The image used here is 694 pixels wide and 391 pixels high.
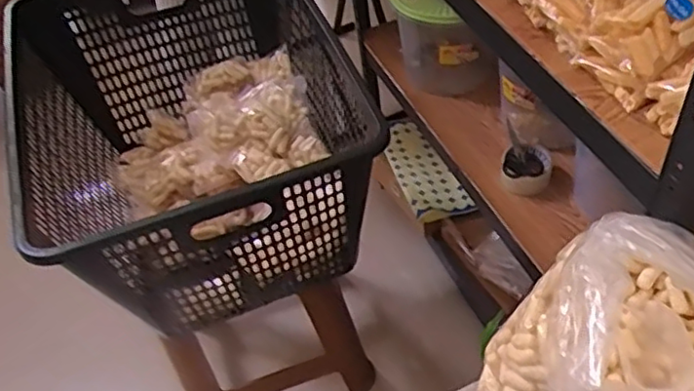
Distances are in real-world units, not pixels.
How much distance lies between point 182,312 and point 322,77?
45.8 cm

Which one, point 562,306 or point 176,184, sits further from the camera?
point 176,184

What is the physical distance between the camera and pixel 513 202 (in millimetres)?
1112

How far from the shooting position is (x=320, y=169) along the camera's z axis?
0.781 m

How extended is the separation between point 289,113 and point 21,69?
40.5 cm

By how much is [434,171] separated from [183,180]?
642 millimetres

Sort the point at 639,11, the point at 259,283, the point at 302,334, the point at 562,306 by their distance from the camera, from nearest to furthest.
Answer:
the point at 562,306
the point at 639,11
the point at 259,283
the point at 302,334

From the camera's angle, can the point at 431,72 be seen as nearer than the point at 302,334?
Yes

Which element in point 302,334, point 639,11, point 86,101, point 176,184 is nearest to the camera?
point 639,11

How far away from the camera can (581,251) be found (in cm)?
47.9

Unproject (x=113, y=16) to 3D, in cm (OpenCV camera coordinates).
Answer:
(-40.2, -31.3, 118.3)

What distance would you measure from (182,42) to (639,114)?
35.32 inches

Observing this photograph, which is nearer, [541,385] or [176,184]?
[541,385]

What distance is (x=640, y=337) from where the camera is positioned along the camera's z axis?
0.508m

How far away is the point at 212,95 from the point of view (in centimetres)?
124.2

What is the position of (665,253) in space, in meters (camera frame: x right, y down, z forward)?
(0.233, 0.042, 0.445)

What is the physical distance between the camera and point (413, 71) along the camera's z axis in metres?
1.355

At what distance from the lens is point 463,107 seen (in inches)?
48.95

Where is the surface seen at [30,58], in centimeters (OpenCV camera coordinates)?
(-50.3, -22.1, 110.5)

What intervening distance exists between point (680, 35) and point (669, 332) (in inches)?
12.22

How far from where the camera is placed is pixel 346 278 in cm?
168.0

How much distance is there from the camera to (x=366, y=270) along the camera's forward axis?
5.531 ft

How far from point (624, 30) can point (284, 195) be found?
0.434m
